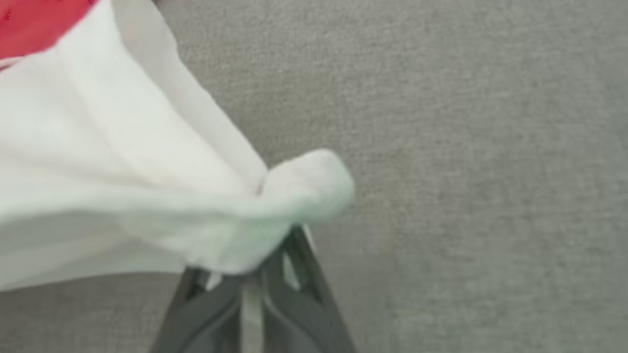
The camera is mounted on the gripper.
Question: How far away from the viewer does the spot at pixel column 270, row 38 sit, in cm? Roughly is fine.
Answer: 21 centimeters

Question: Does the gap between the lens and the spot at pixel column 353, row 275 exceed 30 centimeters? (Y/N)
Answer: N

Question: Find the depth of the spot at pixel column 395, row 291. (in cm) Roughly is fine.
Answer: 14 centimeters

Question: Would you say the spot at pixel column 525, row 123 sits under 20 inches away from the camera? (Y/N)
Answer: Y

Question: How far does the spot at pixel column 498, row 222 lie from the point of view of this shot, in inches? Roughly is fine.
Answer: 6 inches

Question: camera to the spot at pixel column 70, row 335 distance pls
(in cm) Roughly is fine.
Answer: 14 centimeters

